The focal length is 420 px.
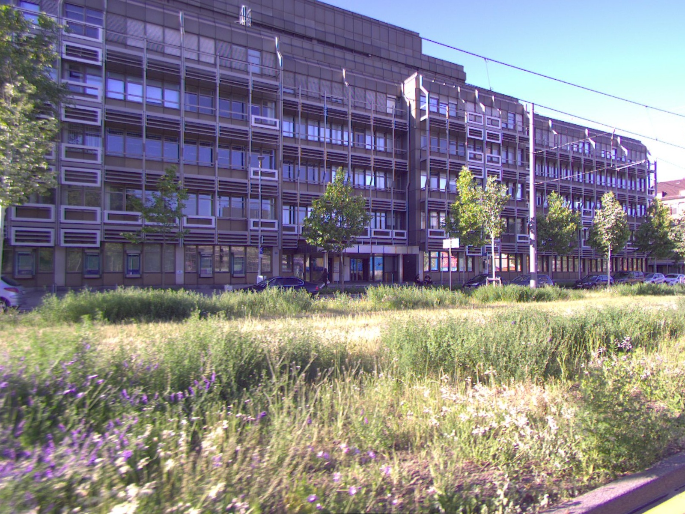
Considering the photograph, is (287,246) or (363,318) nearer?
(363,318)

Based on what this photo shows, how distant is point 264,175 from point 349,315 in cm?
2713

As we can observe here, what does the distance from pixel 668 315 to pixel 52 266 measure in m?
34.1

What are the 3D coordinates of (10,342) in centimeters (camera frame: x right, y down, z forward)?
(-510, 127, 683)

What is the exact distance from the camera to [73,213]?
30.5 m

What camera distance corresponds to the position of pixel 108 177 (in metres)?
30.4

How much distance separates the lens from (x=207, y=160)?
3347 cm

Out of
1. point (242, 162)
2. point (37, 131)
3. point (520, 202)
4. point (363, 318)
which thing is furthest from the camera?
point (520, 202)

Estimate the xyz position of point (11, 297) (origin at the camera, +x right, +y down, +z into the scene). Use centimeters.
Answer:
(-1182, 139, 1586)

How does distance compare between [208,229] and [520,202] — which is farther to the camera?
[520,202]

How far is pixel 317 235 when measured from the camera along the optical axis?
29765 millimetres

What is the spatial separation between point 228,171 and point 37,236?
13522mm

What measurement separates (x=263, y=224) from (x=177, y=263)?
7.17 m

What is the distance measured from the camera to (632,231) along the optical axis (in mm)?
52236

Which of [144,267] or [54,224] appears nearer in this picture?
[54,224]

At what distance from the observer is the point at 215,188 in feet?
112

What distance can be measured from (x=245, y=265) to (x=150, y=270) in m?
6.98

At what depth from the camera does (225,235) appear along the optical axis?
3471 cm

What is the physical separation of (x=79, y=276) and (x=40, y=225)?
3.98 meters

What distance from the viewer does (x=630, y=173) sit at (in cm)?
6303

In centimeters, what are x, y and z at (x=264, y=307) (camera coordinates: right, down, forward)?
(-237, 149, 1315)

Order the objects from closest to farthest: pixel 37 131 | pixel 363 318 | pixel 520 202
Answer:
pixel 363 318, pixel 37 131, pixel 520 202

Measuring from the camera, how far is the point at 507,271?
47.8 metres
